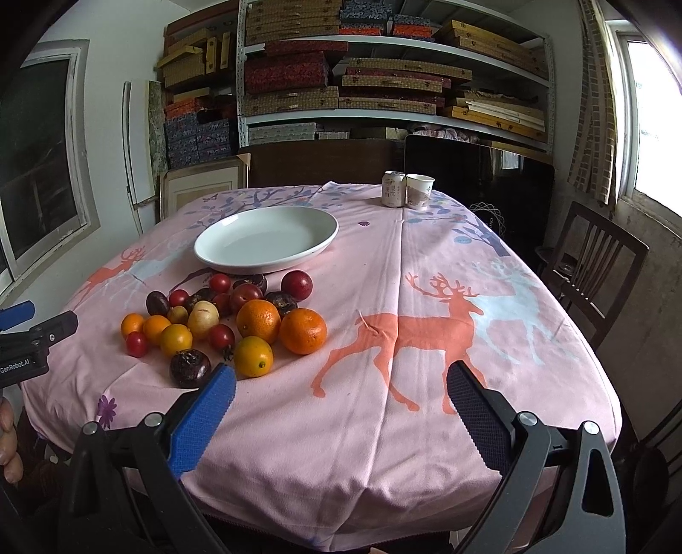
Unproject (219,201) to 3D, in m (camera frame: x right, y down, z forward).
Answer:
(-0.394, -0.285, 0.740)

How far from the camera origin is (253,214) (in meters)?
0.523

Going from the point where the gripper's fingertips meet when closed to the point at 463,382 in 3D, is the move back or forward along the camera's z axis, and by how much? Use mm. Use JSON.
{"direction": "back", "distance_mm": 35}

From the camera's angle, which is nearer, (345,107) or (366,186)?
(366,186)

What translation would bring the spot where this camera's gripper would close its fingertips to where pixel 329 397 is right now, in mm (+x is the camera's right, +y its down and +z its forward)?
(-12, 50, 71)

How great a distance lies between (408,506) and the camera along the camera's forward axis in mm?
125

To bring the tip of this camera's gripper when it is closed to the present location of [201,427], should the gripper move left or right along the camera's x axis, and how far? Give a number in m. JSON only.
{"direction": "left", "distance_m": 0.051}

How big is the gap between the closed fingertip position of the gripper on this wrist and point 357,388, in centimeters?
9.3

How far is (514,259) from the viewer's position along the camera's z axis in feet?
1.311

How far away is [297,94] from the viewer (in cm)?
110.4

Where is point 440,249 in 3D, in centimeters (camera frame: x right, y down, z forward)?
(17.1, -7.1, 43.5)

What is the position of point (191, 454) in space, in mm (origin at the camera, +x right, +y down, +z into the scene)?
(-49, 53, 62)

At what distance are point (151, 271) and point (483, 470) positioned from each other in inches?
21.32

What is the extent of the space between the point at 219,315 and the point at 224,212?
467mm

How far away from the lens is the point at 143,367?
0.211 metres

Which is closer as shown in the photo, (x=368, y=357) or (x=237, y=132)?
(x=368, y=357)

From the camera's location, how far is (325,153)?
129.0cm

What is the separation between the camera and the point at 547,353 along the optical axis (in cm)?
22.5

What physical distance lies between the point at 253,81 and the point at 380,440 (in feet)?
5.074

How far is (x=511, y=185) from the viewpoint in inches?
46.38

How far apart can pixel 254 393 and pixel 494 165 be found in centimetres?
151.6

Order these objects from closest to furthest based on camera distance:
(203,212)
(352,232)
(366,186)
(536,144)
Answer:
(352,232) < (203,212) < (366,186) < (536,144)

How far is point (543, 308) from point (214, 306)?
422 millimetres

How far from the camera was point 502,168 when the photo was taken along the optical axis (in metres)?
1.145

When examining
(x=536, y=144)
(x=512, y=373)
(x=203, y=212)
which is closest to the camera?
(x=512, y=373)

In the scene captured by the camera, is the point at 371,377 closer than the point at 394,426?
No

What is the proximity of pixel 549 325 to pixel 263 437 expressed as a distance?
34.2 cm
